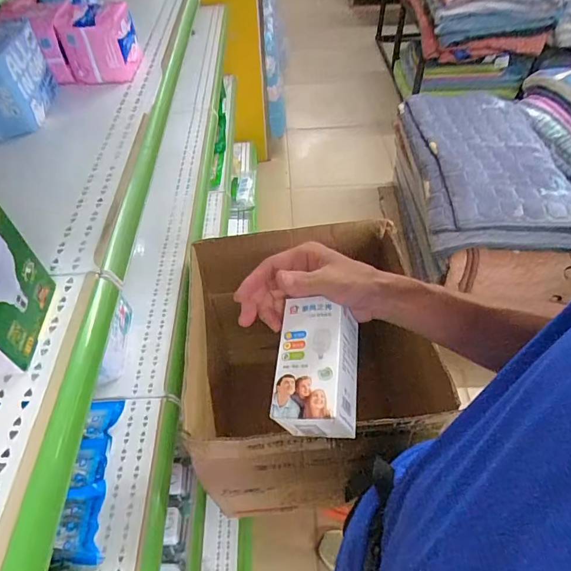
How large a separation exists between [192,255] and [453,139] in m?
1.232

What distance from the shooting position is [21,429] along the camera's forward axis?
0.349 metres

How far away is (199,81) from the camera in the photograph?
1797mm

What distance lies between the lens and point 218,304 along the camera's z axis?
3.236 feet

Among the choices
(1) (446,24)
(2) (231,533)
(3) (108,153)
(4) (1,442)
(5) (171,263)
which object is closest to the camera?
(4) (1,442)

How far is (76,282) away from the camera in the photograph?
1.443 feet

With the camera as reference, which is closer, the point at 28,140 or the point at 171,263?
the point at 28,140

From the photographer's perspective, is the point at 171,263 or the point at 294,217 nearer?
the point at 171,263

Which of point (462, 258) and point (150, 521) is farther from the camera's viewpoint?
point (462, 258)

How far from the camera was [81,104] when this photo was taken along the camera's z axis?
2.217 ft

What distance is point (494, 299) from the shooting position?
4.829 ft

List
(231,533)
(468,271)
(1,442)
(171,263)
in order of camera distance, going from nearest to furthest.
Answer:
(1,442), (171,263), (231,533), (468,271)

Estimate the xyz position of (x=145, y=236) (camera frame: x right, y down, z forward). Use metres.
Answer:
(-0.306, -0.108, 0.906)

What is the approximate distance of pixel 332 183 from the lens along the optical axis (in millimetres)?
2276

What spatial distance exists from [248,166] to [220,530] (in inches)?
66.27

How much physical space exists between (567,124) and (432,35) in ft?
2.667

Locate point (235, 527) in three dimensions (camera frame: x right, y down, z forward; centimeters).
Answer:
(-14.4, 67.7, 122.8)

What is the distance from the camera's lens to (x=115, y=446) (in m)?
0.646

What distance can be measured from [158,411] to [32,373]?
333mm

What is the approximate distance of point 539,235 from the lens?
138.3 cm

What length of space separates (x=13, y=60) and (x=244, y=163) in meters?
1.701

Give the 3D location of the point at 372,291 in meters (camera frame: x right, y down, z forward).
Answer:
(0.084, 0.005, 0.412)

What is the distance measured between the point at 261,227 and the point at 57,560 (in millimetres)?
1620
